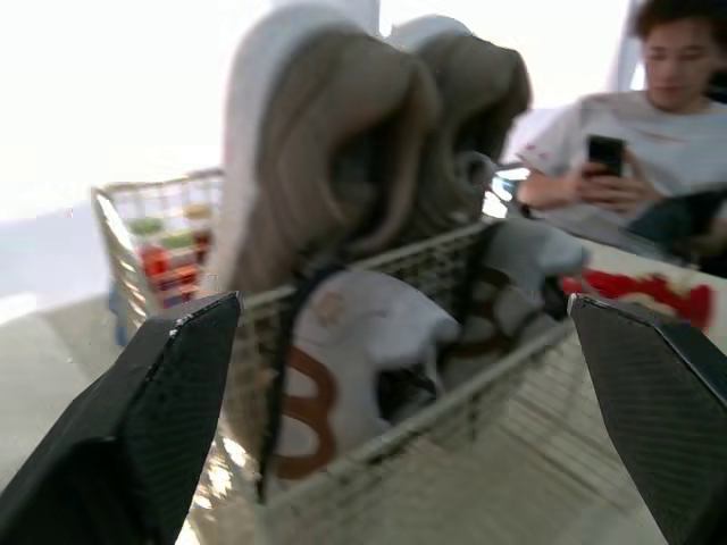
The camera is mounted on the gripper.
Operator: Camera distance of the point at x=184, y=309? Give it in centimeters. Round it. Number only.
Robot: 8
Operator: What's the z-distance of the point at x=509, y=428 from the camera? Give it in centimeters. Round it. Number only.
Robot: 37
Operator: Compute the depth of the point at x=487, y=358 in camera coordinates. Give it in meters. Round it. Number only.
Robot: 0.28
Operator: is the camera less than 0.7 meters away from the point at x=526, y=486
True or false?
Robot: True.
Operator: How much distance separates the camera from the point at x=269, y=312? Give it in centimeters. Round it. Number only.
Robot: 23
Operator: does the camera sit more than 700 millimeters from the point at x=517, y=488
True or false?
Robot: False.
